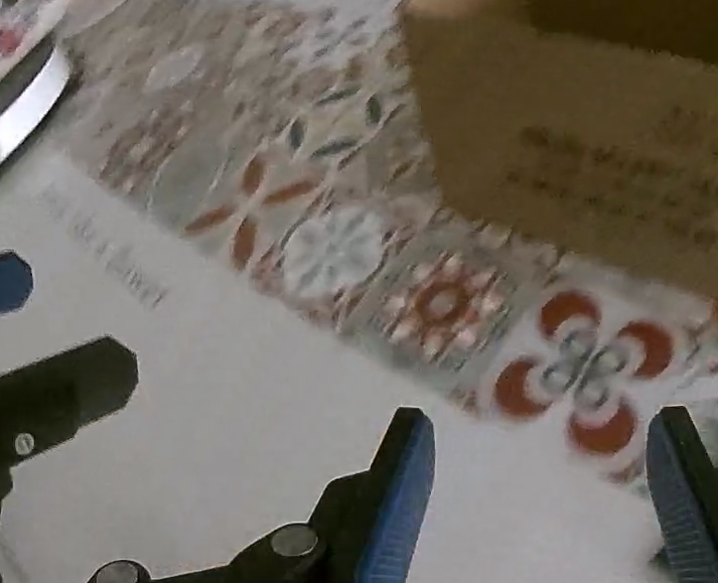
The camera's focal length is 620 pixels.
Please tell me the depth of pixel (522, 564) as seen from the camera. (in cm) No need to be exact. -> Close to 26 cm.
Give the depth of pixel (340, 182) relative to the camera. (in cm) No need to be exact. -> Maybe 44 cm.
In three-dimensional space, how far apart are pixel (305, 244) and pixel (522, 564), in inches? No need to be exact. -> Around 10 in.
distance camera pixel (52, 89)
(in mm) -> Close to 662 mm.
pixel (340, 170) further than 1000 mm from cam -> no
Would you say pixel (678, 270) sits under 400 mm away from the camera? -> yes
